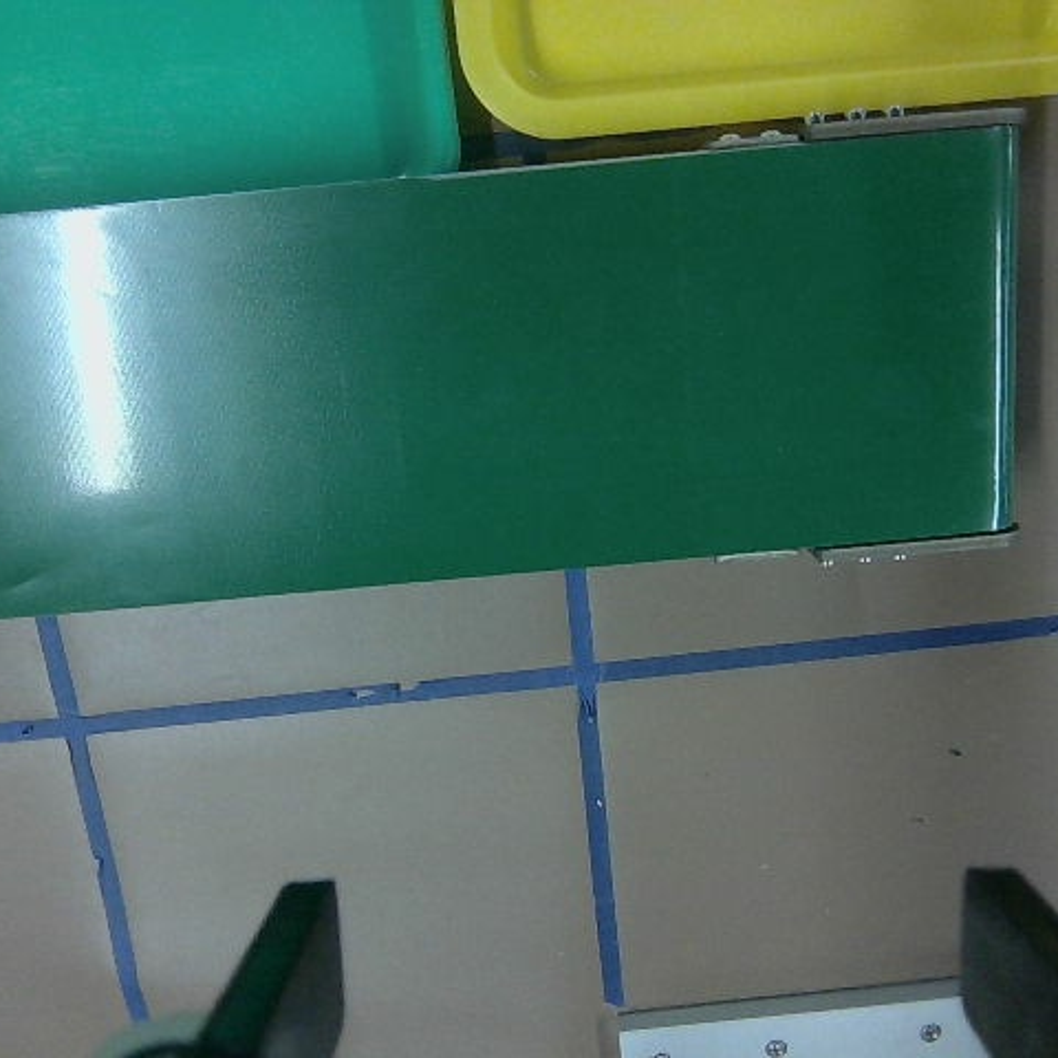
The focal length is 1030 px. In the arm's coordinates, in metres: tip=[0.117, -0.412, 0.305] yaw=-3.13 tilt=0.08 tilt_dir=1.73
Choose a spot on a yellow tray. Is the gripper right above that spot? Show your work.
Yellow tray: pixel (560, 67)
Going straight down, the gripper lands at: (592, 559)
Offset right in the picture ≈ -0.008 m
Offset up in the picture ≈ 0.193 m
Picture right, in the arm's axes = (cos(yaw), sin(yaw)) = (cos(-3.13), sin(-3.13)) = (-1.000, -0.012)
Picture up, in the arm's axes = (-sin(yaw), cos(yaw)) = (0.012, -1.000)
Move = offset right × picture right + offset up × picture up = -0.008 × (-1.000, -0.012) + 0.193 × (0.012, -1.000) = (0.010, -0.193) m
New position = tip + move = (0.117, -0.412) + (0.010, -0.193) = (0.127, -0.605) m
Length of the move = √(0.010² + (-0.193)²) = 0.193 m
Lined up (within 0.02 m)? 0.193 ≥ 0.02, so no
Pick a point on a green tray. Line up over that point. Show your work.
Green tray: pixel (3, 104)
Going straight down, the gripper lands at: (592, 559)
Offset right in the picture ≈ -0.236 m
Offset up in the picture ≈ 0.185 m
Picture right, in the arm's axes = (cos(yaw), sin(yaw)) = (cos(-3.13), sin(-3.13)) = (-1.000, -0.012)
Picture up, in the arm's axes = (-sin(yaw), cos(yaw)) = (0.012, -1.000)
Move = offset right × picture right + offset up × picture up = -0.236 × (-1.000, -0.012) + 0.185 × (0.012, -1.000) = (0.238, -0.182) m
New position = tip + move = (0.117, -0.412) + (0.238, -0.182) = (0.355, -0.594) m
Length of the move = √(0.238² + (-0.182)²) = 0.300 m
Lined up before moving (within 0.02 m)? 0.300 ≥ 0.02, so no
